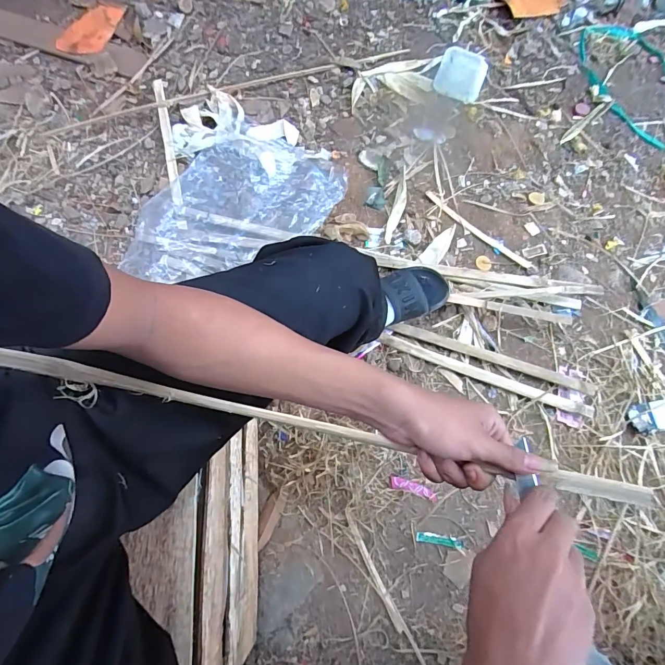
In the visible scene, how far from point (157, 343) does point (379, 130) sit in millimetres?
920

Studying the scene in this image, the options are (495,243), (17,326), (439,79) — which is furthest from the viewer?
(439,79)

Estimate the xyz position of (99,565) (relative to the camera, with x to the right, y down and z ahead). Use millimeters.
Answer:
(-197, 196, 332)

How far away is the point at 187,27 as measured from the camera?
1.107 m

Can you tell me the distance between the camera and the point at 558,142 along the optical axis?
0.988 m

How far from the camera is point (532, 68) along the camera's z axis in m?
1.062

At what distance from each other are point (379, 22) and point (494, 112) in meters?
0.423

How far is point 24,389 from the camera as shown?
347 millimetres

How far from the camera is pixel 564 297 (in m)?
0.870

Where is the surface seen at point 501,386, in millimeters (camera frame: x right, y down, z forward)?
(356, 115, 826)

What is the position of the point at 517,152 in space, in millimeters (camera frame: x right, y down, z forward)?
(460, -447, 977)

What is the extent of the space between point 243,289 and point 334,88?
0.913 meters

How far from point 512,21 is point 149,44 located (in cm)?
99.4

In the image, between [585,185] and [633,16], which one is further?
[633,16]

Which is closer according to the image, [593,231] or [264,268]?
[264,268]

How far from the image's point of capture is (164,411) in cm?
39.7

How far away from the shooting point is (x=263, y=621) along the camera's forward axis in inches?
27.59

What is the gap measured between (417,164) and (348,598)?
3.155 ft

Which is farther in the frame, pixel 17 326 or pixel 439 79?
pixel 439 79

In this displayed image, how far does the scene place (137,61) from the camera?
1096 millimetres

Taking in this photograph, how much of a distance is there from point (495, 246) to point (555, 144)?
331 mm

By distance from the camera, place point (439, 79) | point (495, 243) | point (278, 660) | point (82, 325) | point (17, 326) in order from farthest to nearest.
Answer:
1. point (439, 79)
2. point (495, 243)
3. point (278, 660)
4. point (82, 325)
5. point (17, 326)

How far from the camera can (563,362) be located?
85.1 cm
